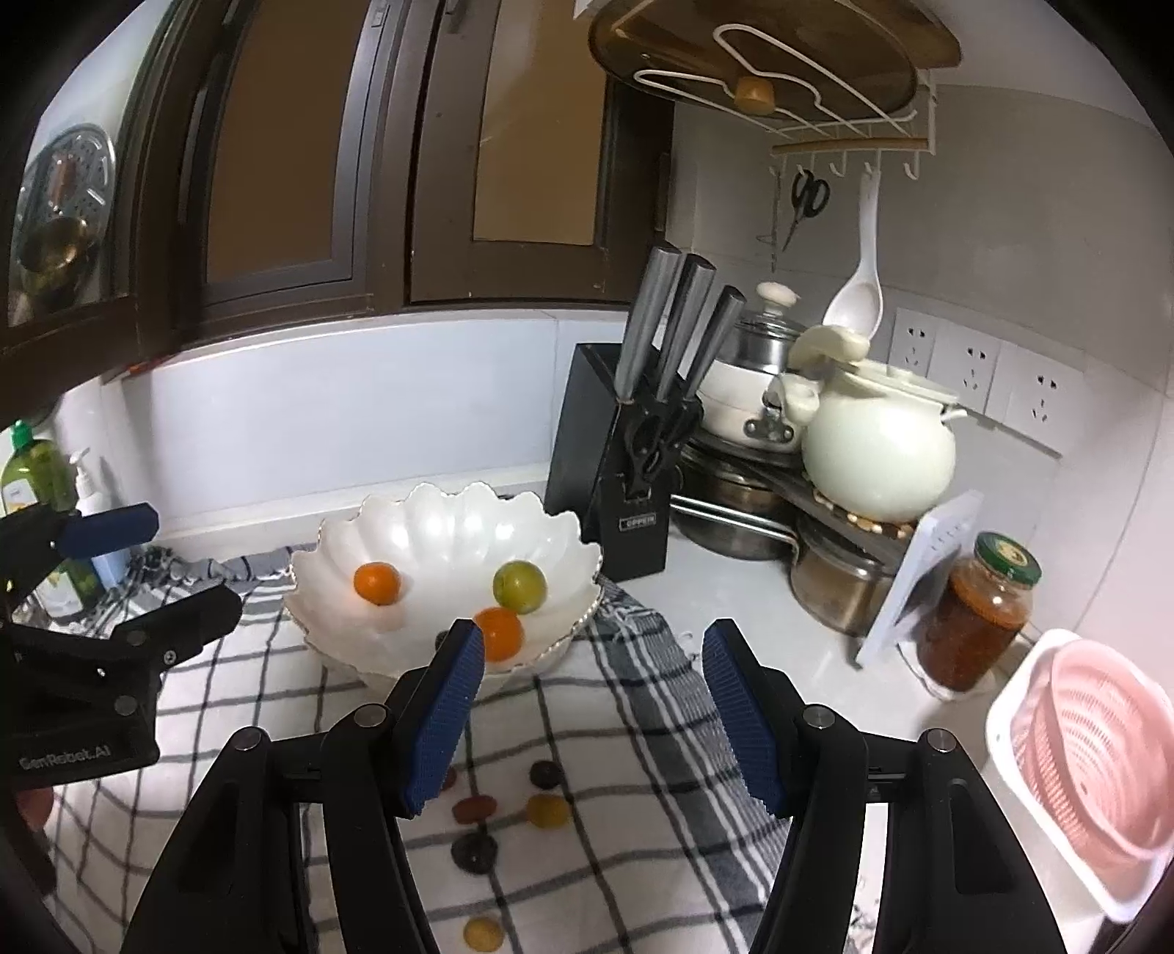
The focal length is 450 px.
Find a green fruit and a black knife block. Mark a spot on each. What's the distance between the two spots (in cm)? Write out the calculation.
Green fruit: at (519, 585), depth: about 38.8 cm
Black knife block: at (613, 470), depth: about 42.2 cm
Gap in the image plane: about 13.2 cm
Depth gap = 42.2 - 38.8 = 3.4 cm
Straight-line distance = sqrt(gap in the image plane^2 + depth gap^2) = sqrt(13.2^2 + 3.4^2) = 13.6 cm
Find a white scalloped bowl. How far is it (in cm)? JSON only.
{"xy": [441, 525], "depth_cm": 47.9}
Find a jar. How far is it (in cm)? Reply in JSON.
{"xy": [976, 617], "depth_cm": 29.1}
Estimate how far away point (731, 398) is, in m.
0.47
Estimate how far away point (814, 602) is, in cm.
42.8
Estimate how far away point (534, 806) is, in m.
0.23
